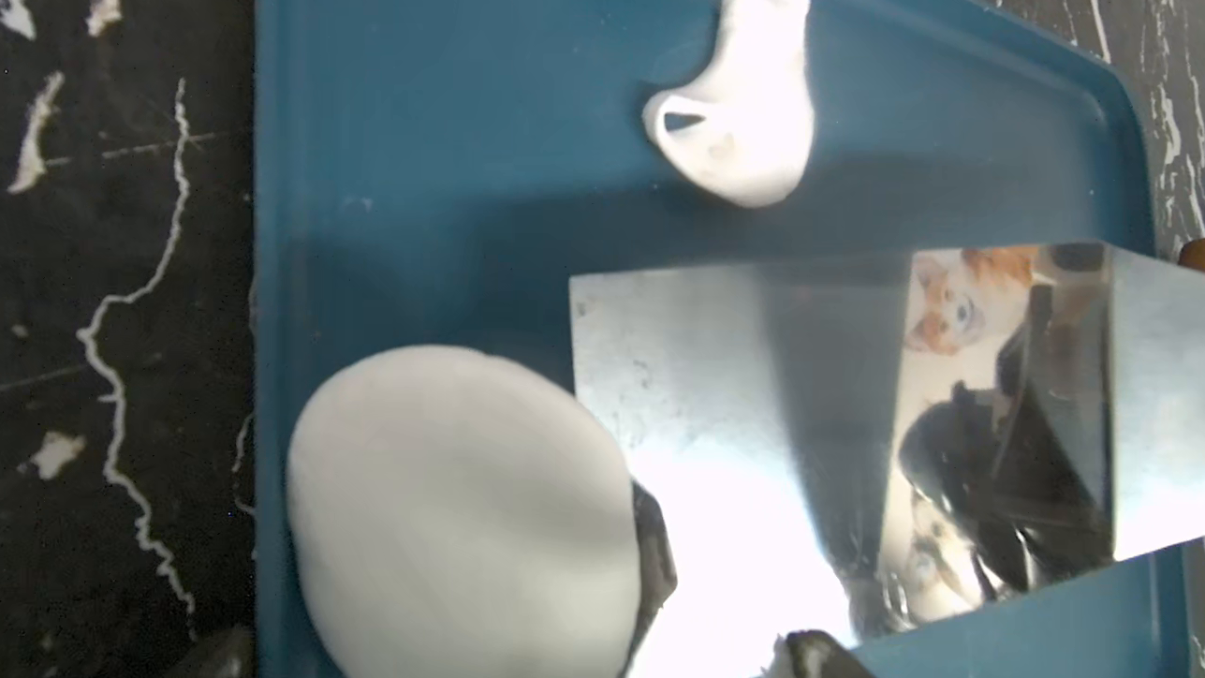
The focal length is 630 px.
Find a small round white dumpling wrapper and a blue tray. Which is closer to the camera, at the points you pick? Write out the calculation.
Small round white dumpling wrapper: pixel (459, 479), depth ~ 9.5 cm
Blue tray: pixel (477, 23), depth ~ 13.3 cm
Compare the depths: 9.5 < 13.3
Closer: small round white dumpling wrapper
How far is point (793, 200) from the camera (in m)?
0.178
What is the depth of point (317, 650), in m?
0.107
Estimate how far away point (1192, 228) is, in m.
0.359
